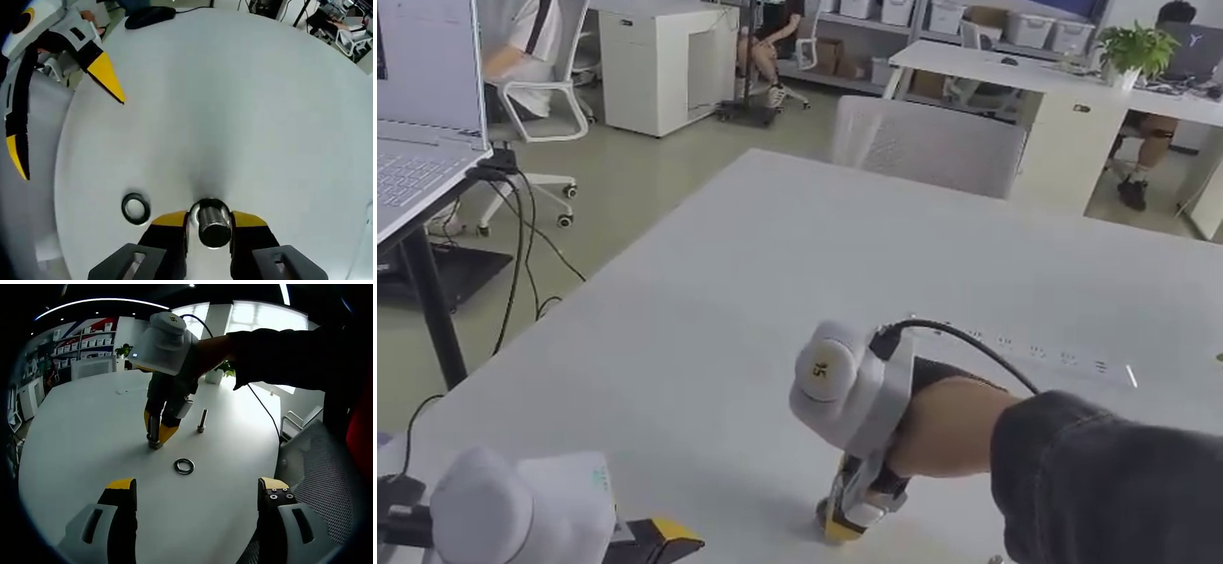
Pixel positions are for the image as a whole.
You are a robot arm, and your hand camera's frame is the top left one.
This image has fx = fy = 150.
Is pixel 130,160 further back in the scene than the large steel upright bolt located at 214,229?
Yep

What's the distance to pixel 215,238 from the camera position? A rough figure will do. Answer in a sentence.
The distance from the camera to pixel 215,238 is 7 centimeters.

What depth would a depth sensor at the camera report for pixel 221,149? A rough figure will do. Answer in a sentence.
Seen from the camera, pixel 221,149 lies at a depth of 15 centimeters.

Given 6.6 centimeters, is pixel 274,165 nearer the camera than that?
Nope

Quick one: pixel 112,60 or pixel 304,94, which is farther out from the camera? Answer in a sentence.
Given pixel 304,94 and pixel 112,60, the farther one from the lens is pixel 112,60.

Work out how far pixel 171,191 is from the camera's viewpoint. A rough figure will do. Answer in a sentence.
Pixel 171,191 sits 14 centimeters from the camera.

